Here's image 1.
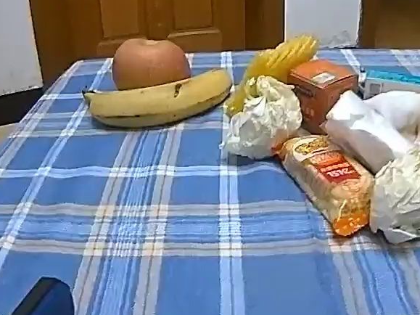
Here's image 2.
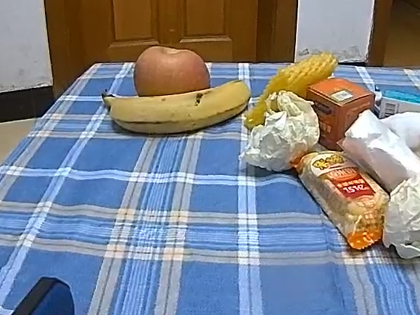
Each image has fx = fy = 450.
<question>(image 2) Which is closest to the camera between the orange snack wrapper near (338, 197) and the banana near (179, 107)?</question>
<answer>The orange snack wrapper.</answer>
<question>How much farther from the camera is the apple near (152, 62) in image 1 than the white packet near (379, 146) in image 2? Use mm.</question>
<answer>87 mm.</answer>
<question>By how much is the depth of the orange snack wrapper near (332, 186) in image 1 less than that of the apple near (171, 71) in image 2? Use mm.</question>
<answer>126 mm.</answer>
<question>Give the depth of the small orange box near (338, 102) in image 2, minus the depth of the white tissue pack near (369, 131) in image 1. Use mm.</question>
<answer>63 mm.</answer>
